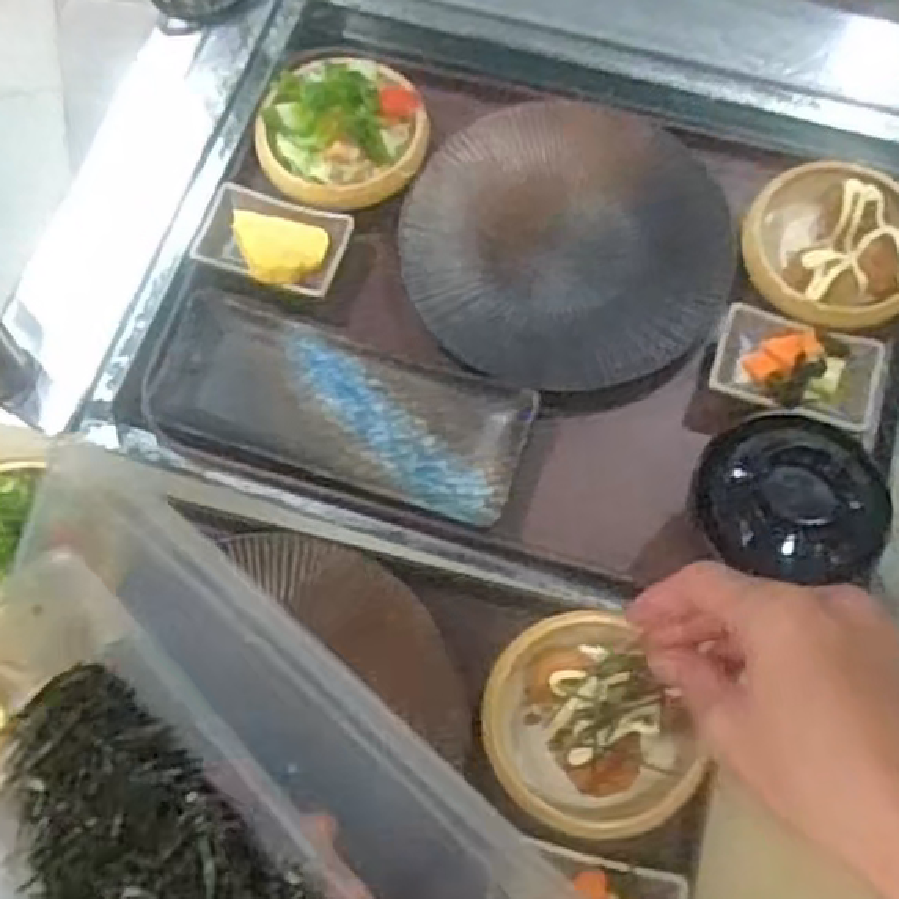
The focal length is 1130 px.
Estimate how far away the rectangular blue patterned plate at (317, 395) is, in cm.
65.8
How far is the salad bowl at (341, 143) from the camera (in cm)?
70.1
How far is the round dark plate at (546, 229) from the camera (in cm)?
69.0
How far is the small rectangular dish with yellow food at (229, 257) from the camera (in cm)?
69.3
